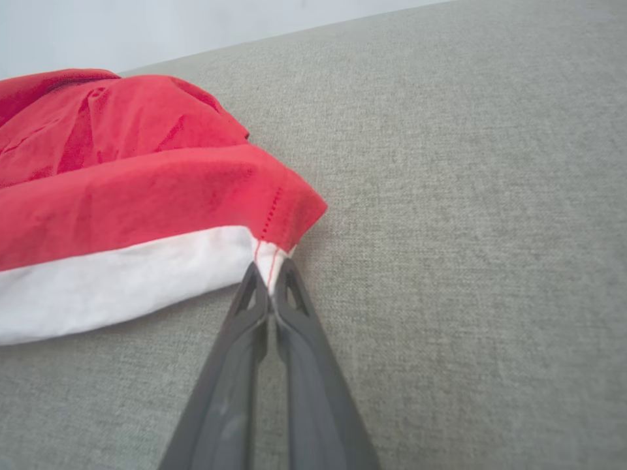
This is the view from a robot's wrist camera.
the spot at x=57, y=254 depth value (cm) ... 10
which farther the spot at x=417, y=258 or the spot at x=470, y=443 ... spot at x=417, y=258
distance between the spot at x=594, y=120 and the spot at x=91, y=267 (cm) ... 21
